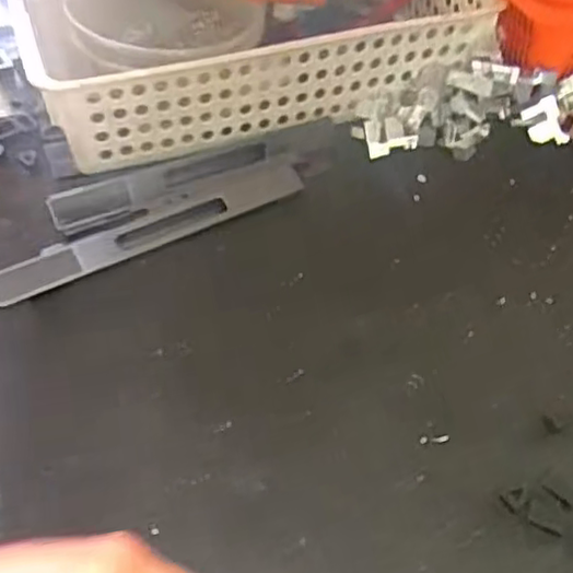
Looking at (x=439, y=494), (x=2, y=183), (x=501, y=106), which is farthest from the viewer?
(x=501, y=106)

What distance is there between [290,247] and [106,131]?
14.5cm

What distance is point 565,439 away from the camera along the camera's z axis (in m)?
0.387

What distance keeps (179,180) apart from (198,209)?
2.9 cm

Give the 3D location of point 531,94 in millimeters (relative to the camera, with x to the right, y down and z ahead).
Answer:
(195, -153, 549)

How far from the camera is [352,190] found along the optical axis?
1.646 ft

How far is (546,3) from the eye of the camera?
1.584 feet

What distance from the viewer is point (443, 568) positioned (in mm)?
342

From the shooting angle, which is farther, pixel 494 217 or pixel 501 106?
pixel 501 106

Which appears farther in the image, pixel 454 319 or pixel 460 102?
pixel 460 102

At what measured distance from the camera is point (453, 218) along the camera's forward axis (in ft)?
1.611

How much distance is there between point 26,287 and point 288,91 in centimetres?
22.2

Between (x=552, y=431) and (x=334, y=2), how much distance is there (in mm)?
372

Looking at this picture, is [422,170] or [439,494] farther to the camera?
[422,170]

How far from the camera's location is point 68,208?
0.468 meters

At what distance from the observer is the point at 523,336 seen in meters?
0.430

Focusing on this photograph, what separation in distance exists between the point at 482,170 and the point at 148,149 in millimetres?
246

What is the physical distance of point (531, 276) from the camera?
45.8 cm

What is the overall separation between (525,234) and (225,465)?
261 mm

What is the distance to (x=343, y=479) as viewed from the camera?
369 mm

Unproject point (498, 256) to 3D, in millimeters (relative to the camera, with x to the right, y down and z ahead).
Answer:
(143, -20, 469)

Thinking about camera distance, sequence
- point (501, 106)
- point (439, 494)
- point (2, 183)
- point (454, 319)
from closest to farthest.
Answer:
point (439, 494) → point (454, 319) → point (2, 183) → point (501, 106)

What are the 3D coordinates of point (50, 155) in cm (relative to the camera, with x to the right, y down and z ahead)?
(-16.8, -9.4, 50.8)
